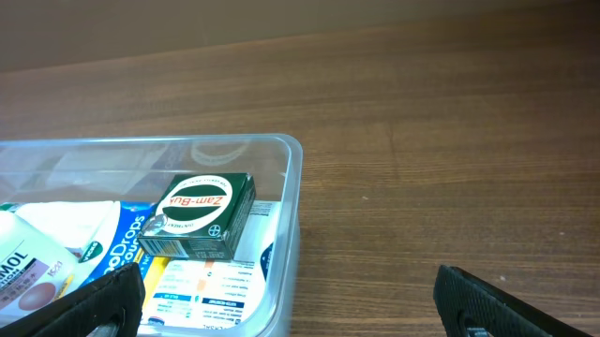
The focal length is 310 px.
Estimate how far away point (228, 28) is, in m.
0.570
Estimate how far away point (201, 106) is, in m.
0.443
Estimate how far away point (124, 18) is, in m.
0.560
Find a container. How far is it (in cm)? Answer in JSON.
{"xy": [107, 168], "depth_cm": 25.2}
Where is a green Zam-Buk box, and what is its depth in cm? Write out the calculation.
Pixel: (192, 229)
Endpoints: (154, 216), (247, 216)
Apparent size = 247 − 154 = 93 px
True size ≈ 6.4 cm
Distance = focal length × true size / apparent size = 310 × 6.4 / 93 = 21.3 cm
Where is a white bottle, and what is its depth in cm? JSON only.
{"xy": [38, 263], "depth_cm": 20.8}
